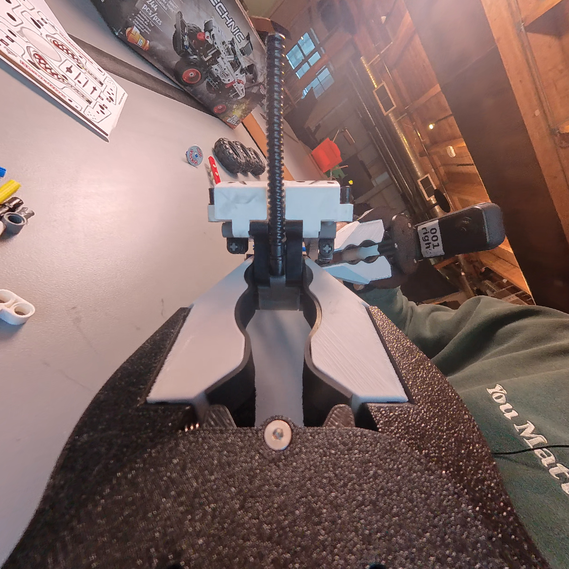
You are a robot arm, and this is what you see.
The round sticker disc @ 195,155 is how far from the camera?
1. 12 inches
2. 18 inches
3. 8 inches
Answer: 1. 12 inches
Between pixel 532,295 and the part-built lego model @ 281,209, which is nearer the lens?
1. the part-built lego model @ 281,209
2. pixel 532,295
Answer: 1. the part-built lego model @ 281,209
Camera distance of the dark set box @ 197,58?
1. 27 inches
2. 14 inches
Answer: 2. 14 inches
